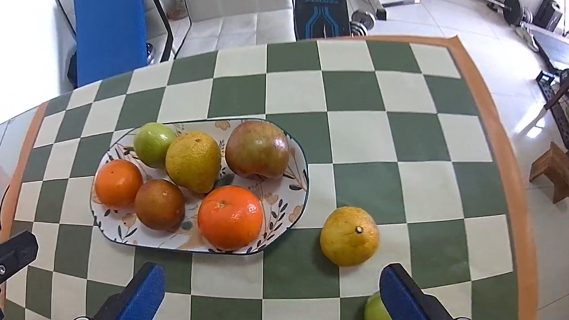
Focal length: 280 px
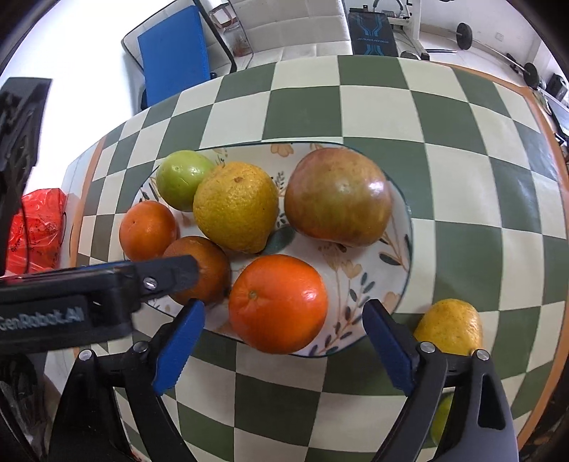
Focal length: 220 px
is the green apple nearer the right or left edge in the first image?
Right

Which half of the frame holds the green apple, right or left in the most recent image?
Left

